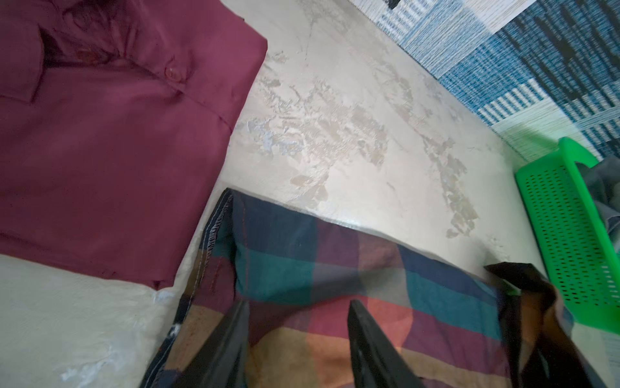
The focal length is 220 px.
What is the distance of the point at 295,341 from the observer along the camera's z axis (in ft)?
0.525

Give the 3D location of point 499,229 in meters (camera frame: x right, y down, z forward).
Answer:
(0.387, 0.075, 0.414)

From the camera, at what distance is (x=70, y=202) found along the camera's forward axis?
0.135 m

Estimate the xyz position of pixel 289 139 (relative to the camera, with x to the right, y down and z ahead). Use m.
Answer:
(-0.010, -0.052, 0.252)

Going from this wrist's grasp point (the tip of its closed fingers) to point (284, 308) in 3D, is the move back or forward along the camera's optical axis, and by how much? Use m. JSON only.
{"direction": "forward", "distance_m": 0.085}

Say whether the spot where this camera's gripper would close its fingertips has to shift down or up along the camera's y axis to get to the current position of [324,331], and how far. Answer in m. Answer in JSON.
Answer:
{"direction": "down", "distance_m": 0.055}

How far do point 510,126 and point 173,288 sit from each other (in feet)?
2.587

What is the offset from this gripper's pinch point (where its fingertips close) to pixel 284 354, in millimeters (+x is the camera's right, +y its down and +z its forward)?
(-8, 60, 60)

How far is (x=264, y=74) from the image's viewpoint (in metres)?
0.265

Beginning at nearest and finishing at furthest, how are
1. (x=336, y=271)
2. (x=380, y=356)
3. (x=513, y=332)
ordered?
(x=380, y=356) < (x=336, y=271) < (x=513, y=332)

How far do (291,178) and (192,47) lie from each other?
14.4cm

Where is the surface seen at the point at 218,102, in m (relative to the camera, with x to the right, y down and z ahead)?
(-0.069, -0.070, 0.192)

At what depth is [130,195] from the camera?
0.149m

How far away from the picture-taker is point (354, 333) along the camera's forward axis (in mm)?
89

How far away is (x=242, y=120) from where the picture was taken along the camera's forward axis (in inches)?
9.17

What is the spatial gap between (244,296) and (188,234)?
0.206 ft

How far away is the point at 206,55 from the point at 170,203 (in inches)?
5.12

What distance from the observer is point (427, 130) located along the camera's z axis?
40.2 cm

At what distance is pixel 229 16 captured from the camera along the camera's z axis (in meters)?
0.222

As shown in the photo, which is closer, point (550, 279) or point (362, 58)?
point (362, 58)

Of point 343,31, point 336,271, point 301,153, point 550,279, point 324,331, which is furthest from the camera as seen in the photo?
point 550,279

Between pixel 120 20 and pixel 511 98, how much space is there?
0.725 m

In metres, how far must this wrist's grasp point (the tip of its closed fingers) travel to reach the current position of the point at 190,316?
0.094

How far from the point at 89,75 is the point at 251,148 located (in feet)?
0.423

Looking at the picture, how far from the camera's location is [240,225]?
181mm

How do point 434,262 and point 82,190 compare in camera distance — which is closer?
point 82,190
